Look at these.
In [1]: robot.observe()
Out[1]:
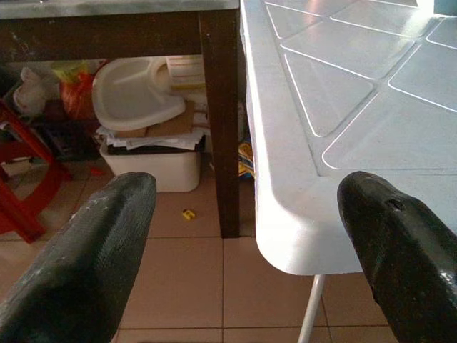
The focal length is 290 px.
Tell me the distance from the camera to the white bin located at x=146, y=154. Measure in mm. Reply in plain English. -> Looks like 924 millimeters.
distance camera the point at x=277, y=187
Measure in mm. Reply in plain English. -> It's 140 millimeters away.
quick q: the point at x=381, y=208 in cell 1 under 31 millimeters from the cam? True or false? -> false
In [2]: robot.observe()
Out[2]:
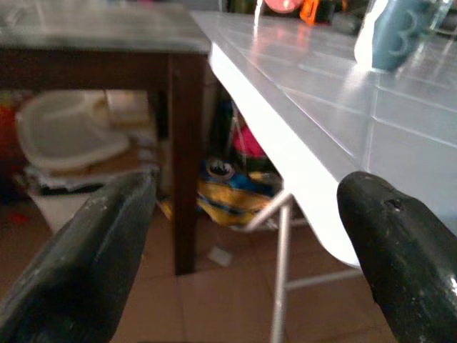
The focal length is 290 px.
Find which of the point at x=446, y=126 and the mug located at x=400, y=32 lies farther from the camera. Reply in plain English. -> The more distant is the mug located at x=400, y=32.
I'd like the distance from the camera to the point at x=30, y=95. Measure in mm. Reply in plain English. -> 1016 millimeters, roughly.
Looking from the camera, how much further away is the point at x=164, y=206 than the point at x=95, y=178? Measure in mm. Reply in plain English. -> The point at x=164, y=206 sits 171 millimeters further back.
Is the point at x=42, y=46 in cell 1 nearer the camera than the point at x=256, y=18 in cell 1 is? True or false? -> false
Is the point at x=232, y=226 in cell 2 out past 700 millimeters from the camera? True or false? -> true
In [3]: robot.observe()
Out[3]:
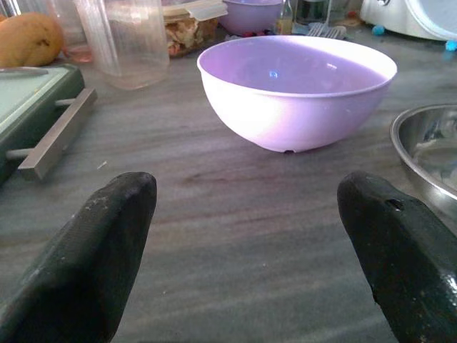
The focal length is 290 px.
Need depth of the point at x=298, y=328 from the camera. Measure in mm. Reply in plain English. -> Somewhere near 113 millimeters.
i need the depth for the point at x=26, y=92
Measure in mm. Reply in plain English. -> 261 millimeters or so.
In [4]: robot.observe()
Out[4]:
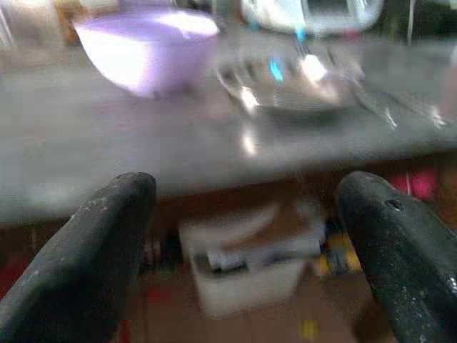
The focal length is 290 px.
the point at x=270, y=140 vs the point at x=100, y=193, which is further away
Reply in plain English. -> The point at x=270, y=140, it's more distant.
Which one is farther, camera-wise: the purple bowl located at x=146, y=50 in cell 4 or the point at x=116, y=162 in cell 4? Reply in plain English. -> The purple bowl located at x=146, y=50 in cell 4 is further.
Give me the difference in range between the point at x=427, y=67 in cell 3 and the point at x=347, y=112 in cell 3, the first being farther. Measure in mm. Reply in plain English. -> Roughly 187 millimeters.
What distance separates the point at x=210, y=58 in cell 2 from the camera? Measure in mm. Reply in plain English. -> Roughly 491 millimeters from the viewpoint.
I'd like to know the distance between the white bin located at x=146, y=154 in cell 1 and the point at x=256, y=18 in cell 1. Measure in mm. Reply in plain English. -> About 664 millimeters, straight-line.
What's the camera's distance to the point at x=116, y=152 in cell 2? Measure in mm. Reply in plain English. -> 915 millimeters, roughly.
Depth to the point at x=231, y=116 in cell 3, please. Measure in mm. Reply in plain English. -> It's about 194 millimeters away.
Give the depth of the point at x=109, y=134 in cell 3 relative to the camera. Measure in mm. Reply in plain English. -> It's 232 millimeters away.
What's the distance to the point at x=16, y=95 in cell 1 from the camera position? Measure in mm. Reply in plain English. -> It's 1005 millimeters away.
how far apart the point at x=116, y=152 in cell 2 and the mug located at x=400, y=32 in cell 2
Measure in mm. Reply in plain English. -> About 805 millimeters apart.
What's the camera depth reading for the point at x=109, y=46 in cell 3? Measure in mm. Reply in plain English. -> I'd say 298 millimeters.
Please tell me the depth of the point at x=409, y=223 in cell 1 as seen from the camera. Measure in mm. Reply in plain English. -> Its depth is about 68 millimeters.
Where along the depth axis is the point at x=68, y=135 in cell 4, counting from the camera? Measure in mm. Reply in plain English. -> 210 millimeters, roughly.
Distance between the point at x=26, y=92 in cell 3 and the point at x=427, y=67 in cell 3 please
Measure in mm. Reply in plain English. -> Somewhere around 441 millimeters.
